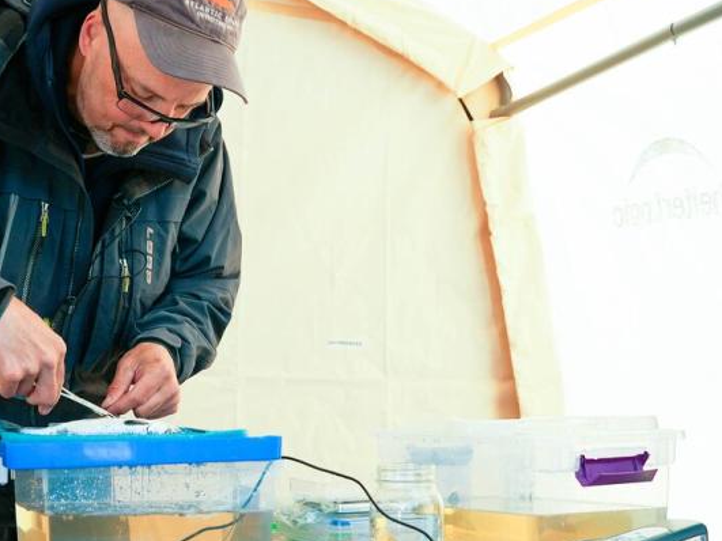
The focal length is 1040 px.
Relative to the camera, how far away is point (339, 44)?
3.19 metres

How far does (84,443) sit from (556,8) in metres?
2.31

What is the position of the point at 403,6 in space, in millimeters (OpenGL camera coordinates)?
(129, 809, -3151)

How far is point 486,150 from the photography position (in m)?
3.35

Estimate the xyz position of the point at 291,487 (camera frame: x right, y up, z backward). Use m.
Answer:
(-0.11, -0.34, -1.68)

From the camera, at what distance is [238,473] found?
1188mm

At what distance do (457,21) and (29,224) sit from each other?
78.1 inches

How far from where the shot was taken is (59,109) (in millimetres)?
1539

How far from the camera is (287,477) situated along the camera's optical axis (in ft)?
9.69

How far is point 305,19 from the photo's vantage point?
314 centimetres

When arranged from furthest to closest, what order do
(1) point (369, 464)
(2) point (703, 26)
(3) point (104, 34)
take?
(1) point (369, 464) > (2) point (703, 26) > (3) point (104, 34)

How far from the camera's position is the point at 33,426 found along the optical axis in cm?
159

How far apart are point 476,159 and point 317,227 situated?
61cm

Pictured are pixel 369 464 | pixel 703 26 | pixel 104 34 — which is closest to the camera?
pixel 104 34

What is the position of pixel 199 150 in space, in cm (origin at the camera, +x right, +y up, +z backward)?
(-27, 20, -171)

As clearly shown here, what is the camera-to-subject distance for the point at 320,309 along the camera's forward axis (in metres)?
3.11

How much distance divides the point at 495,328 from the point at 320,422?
690 mm

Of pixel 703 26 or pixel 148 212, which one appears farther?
pixel 703 26

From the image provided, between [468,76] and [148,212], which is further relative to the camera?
[468,76]

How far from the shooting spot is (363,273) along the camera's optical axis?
3.19 metres

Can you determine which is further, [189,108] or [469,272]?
[469,272]

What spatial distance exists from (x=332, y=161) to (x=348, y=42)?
38 centimetres

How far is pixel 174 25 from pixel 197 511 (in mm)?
683
